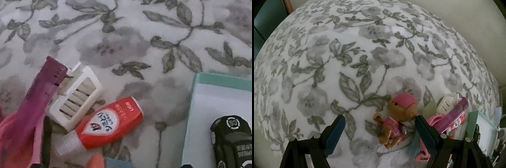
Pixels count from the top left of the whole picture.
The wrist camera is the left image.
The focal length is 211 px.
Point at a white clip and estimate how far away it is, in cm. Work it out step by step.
Position in the image: (77, 102)
Edges: (54, 121), (93, 72)
Apparent size = √((93 − 54)² + (121 − 72)²) = 63 px
True size ≈ 5.2 cm
Depth = focal length × true size / apparent size = 211 × 5.2 / 63 = 17.4 cm
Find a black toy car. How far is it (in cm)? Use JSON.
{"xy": [237, 159], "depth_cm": 11.9}
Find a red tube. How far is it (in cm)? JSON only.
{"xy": [111, 124], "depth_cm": 15.9}
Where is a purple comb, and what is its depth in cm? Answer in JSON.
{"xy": [42, 102], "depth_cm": 14.3}
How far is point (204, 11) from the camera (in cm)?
22.2
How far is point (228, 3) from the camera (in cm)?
22.7
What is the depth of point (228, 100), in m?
0.165
